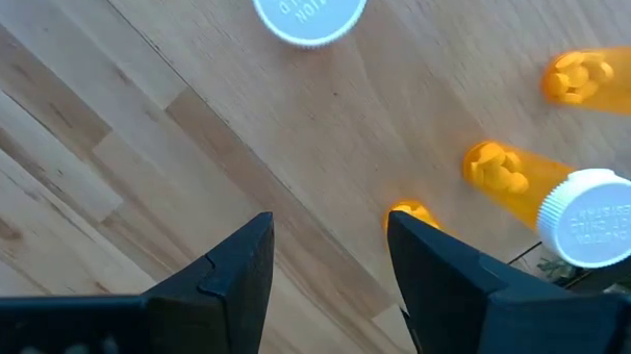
> In the end effector frame, what up/down move lines me up with the orange bottles located at (x=506, y=172)? (Unit: metres)
Up by 0.005 metres.
> How far forward, along the gripper's axis, is the orange bottles located at (x=506, y=172) from the tips of the jaws? (Unit: metres)
Roughly 0.032 metres.
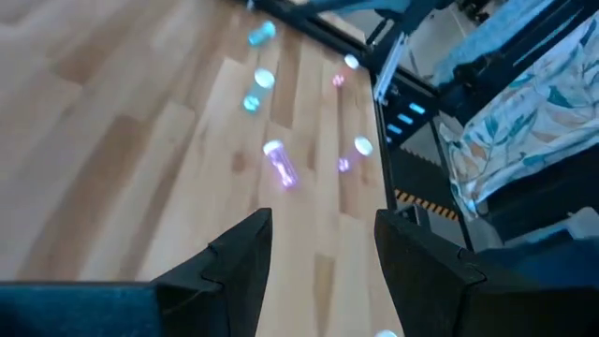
> How far forward, along the gripper's axis, is the pink bottle from the tips of the jaws? (Unit: metres)
Roughly 0.310 metres.
